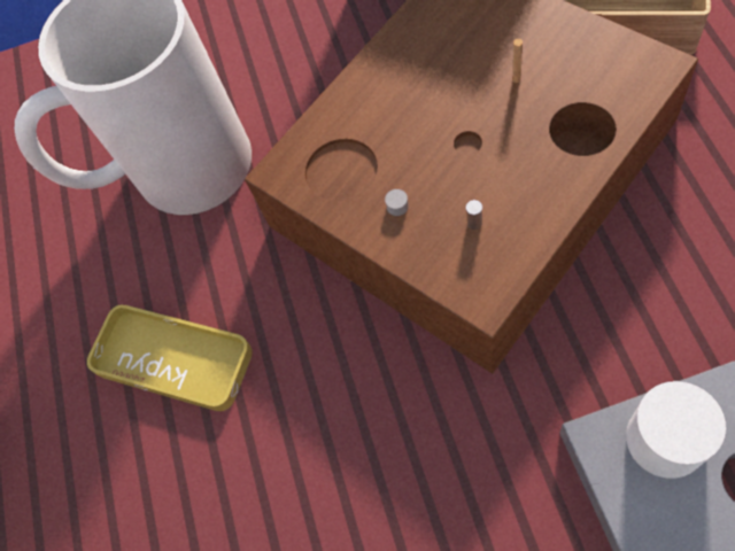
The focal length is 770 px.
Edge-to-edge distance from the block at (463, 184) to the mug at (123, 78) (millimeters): 33mm
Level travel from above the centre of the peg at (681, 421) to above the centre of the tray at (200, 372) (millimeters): 248mm
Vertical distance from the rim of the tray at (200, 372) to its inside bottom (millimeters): 8mm
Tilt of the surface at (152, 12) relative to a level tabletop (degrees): 90 degrees
